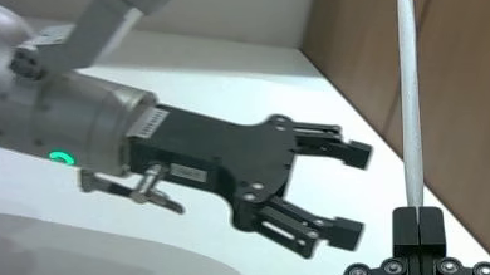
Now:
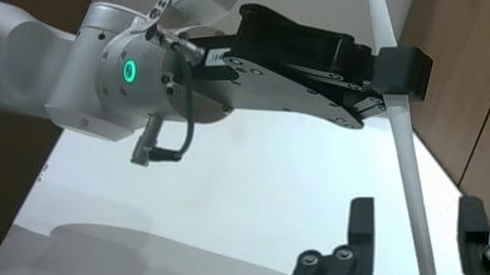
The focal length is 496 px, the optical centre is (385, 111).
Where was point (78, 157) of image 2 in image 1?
out of view
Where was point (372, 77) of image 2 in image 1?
moved
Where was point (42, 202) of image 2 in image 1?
out of view
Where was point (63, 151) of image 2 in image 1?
out of view
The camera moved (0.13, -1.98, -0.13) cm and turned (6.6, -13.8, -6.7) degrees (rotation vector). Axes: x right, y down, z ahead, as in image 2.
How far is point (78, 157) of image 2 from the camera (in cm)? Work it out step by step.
Same point in image 1: out of view, so can't triangulate
Estimated depth ≈ 51.7 cm
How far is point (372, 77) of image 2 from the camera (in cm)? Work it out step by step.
Same point in image 1: it moved, so can't triangulate
Estimated depth ≈ 20.8 cm
